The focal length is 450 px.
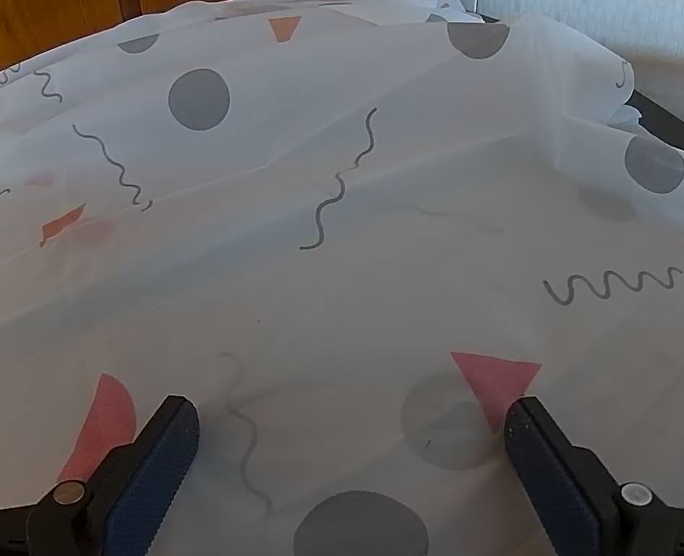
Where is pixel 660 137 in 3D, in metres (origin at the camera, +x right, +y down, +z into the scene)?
(0.216, -0.095, 0.235)

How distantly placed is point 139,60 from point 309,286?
215mm

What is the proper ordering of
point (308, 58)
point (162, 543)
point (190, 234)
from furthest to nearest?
point (308, 58) → point (190, 234) → point (162, 543)

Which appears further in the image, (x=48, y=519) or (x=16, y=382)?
(x=16, y=382)

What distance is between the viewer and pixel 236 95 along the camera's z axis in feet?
0.628

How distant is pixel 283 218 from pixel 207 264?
34 mm

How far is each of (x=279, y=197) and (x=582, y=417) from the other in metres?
0.137

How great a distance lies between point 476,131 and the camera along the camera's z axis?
194mm

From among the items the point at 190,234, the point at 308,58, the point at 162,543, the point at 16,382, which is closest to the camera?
the point at 162,543

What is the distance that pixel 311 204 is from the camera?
17.4 cm

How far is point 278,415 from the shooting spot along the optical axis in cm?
11.7

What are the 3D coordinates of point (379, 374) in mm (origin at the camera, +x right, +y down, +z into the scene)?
(11, 28, 125)

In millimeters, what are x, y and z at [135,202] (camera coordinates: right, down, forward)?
(-94, -34, 185)

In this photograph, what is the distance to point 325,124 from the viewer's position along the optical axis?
0.641 feet

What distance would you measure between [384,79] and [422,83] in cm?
1.8

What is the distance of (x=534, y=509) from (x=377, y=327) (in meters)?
0.071

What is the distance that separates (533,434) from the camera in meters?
0.092

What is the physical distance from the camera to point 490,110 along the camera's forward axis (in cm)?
19.0

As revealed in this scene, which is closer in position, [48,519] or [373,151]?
[48,519]

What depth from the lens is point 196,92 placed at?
0.191 m

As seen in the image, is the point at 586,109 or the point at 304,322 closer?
the point at 304,322

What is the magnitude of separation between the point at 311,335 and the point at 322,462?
0.041 meters

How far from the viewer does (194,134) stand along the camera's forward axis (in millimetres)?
198
